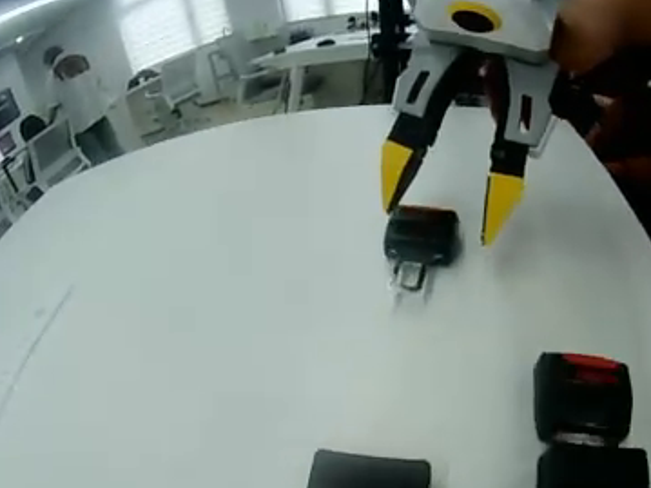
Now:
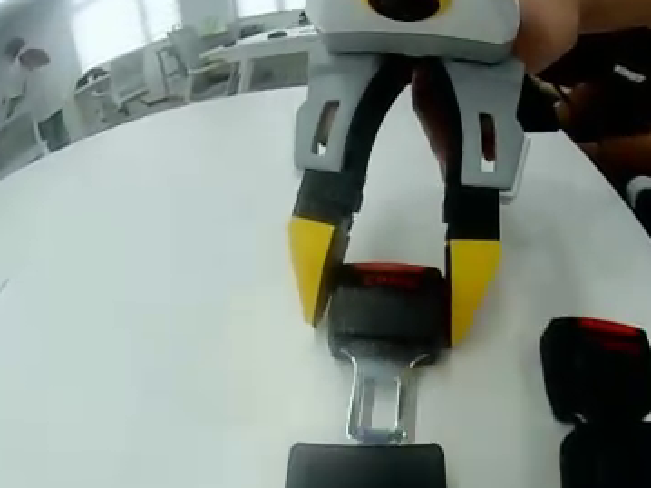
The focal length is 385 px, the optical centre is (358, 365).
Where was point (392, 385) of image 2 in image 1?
moved
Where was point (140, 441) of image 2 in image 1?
[196, 429]
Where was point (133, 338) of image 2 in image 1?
[192, 342]
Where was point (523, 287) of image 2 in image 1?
[532, 313]
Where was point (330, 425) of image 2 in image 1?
[353, 424]
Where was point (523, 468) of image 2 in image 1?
[510, 472]
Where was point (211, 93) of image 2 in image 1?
[263, 98]
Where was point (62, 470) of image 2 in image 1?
[125, 449]
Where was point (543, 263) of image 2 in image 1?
[554, 291]
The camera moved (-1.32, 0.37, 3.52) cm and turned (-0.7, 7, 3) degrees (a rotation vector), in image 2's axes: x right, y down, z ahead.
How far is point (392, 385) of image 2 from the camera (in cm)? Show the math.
Same point in image 1: it moved, so can't triangulate
Estimated depth ≈ 16.4 cm
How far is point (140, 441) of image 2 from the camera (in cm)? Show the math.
Same point in image 1: (196, 429)
Lens distortion: too large to triangulate
Estimated depth ≈ 15.5 cm
